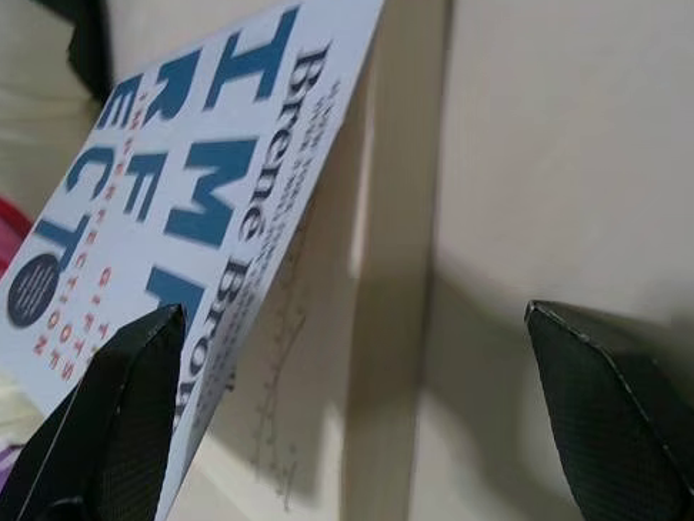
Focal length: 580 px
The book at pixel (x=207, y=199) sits 14.8 cm from the camera.
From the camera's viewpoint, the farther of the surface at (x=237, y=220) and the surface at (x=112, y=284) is the surface at (x=112, y=284).
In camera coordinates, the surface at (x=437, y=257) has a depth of 13.1 cm.
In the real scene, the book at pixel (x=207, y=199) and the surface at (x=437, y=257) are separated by 6.1 cm, point to point.
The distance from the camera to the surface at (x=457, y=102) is 12.6 cm.
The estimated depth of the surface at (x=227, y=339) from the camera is 11.4 cm.
